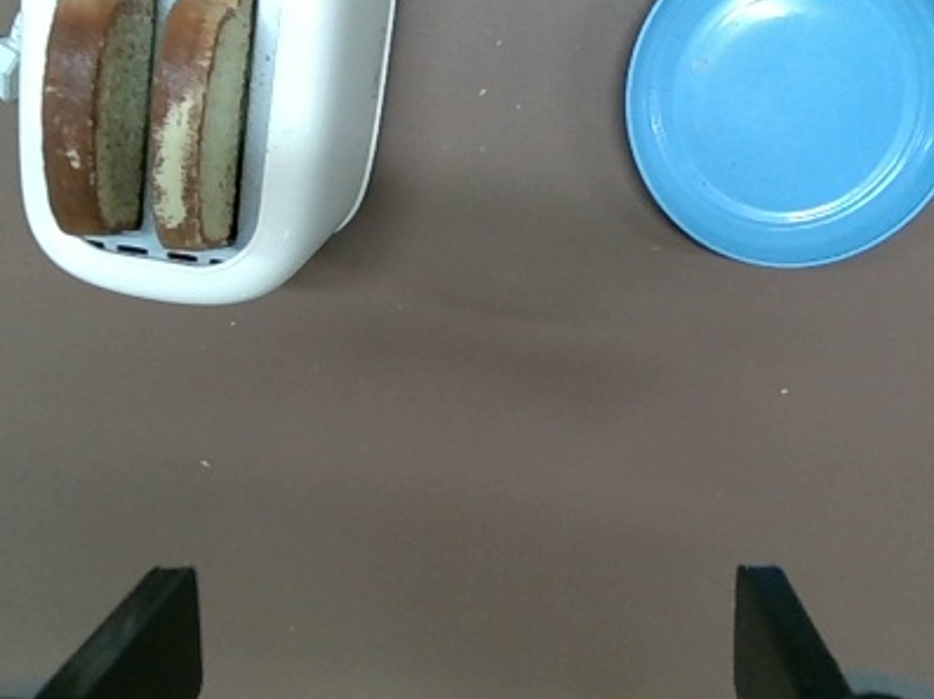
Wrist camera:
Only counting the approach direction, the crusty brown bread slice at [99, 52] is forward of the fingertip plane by 174 mm.
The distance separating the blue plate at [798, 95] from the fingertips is 430 mm.
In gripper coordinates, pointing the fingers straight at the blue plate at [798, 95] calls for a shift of 168 mm right and 114 mm up.
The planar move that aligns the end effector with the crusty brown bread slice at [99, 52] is 145 mm left and 115 mm up.
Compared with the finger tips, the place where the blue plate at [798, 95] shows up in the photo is higher.
